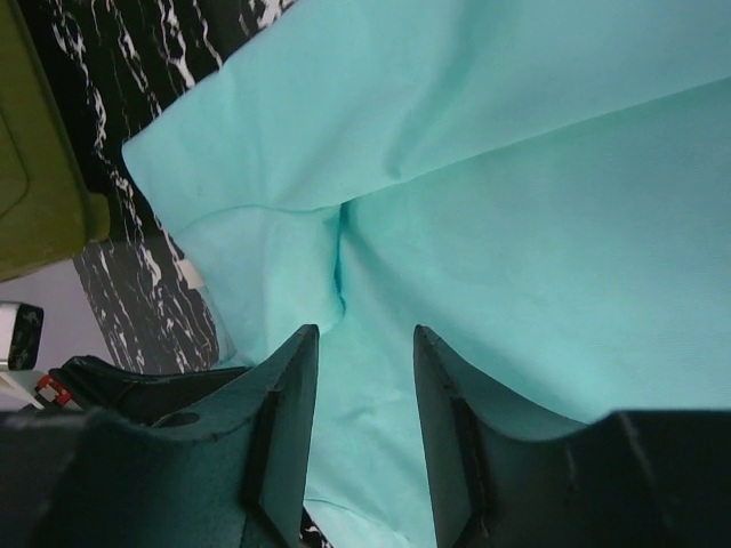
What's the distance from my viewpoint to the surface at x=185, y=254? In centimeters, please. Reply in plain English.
The estimated depth of the surface at x=185, y=254 from the camera is 35.6 cm.
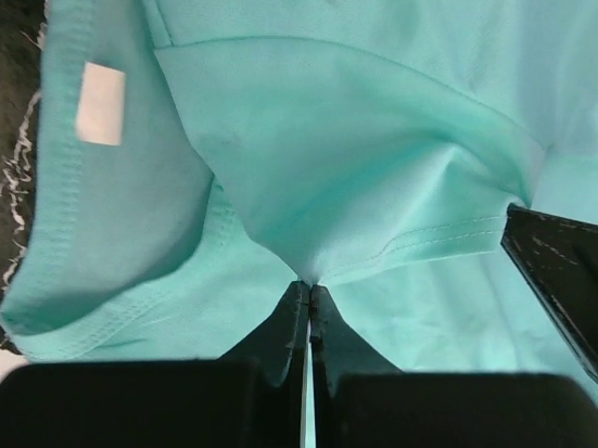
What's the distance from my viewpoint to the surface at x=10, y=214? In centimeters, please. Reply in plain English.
The estimated depth of the surface at x=10, y=214 from the camera is 15.6 cm.
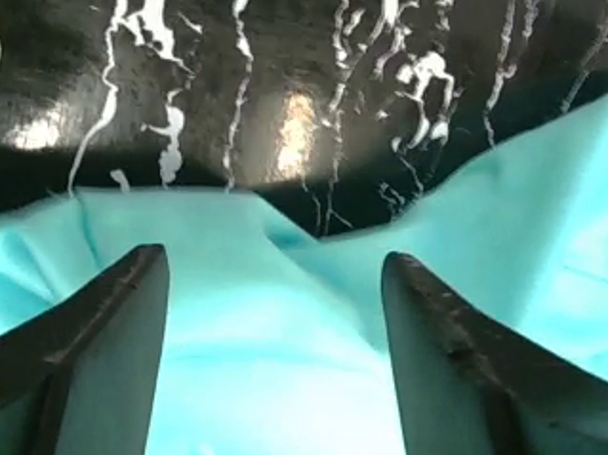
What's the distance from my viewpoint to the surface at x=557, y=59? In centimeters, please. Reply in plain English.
The estimated depth of the surface at x=557, y=59 from the camera is 35.7 cm.
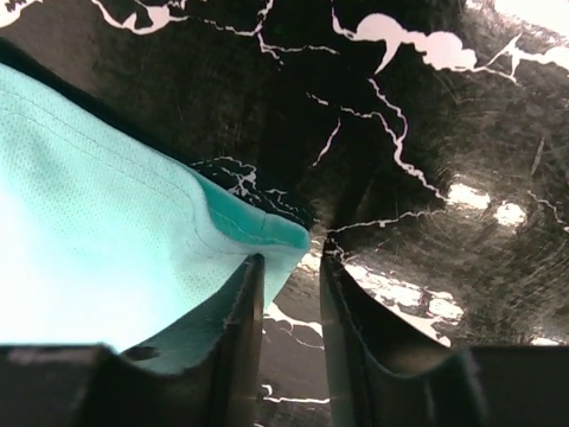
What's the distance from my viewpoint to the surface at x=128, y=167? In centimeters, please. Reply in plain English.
The estimated depth of the surface at x=128, y=167 from the camera is 13.7 cm.
